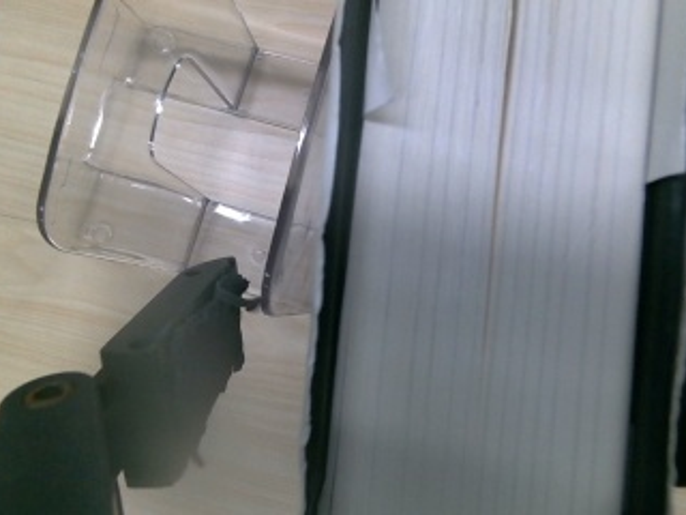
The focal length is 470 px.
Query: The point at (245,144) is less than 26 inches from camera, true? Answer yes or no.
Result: Yes
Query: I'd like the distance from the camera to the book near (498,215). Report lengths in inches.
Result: Roughly 2.8 inches
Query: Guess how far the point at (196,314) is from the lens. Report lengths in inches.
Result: Roughly 3.1 inches
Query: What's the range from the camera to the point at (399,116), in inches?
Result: Roughly 2.4 inches
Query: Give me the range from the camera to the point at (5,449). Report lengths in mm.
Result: Roughly 55 millimeters
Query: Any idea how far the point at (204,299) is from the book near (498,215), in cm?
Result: Roughly 5.1 centimeters
